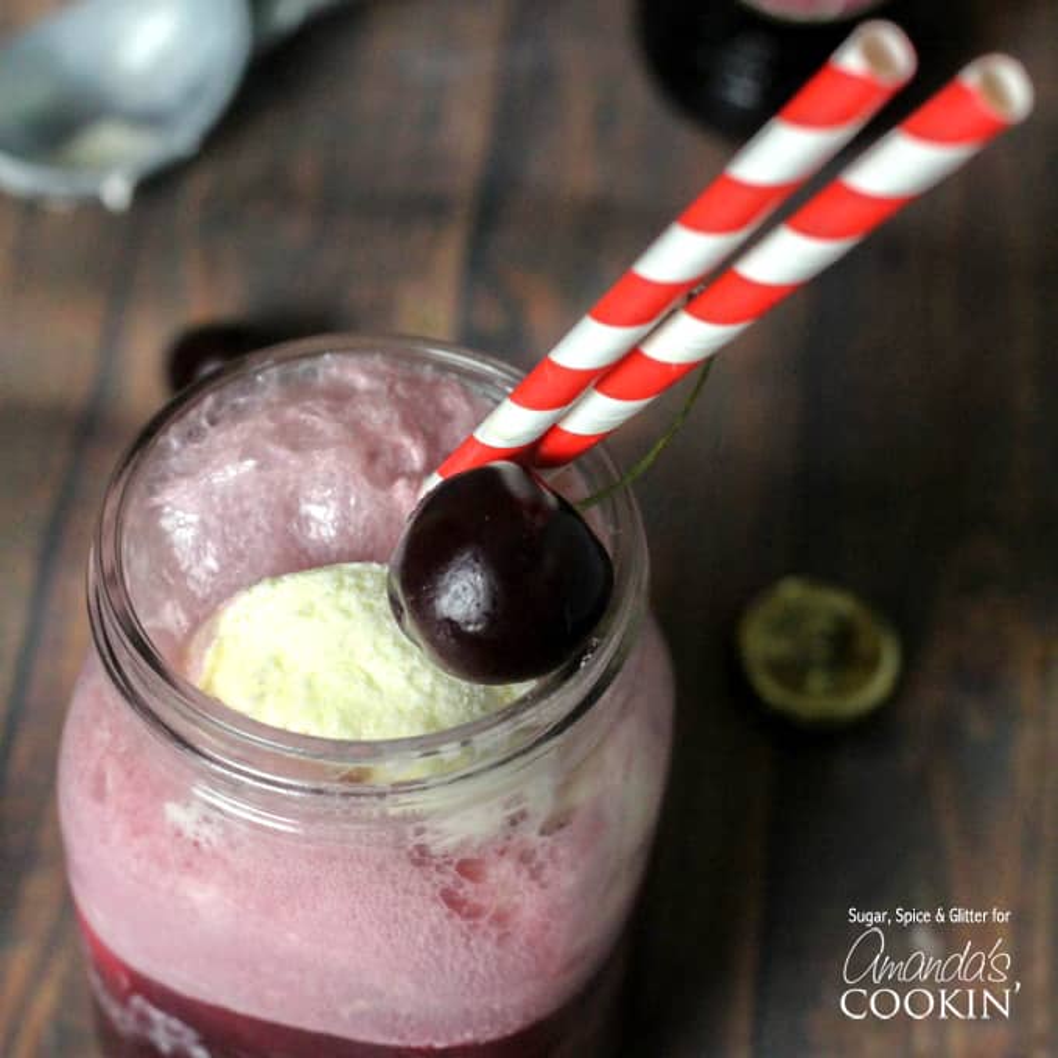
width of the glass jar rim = 72 mm
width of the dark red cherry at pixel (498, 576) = 26 mm
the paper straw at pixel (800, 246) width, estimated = 6 mm
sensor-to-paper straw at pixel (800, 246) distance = 263 mm
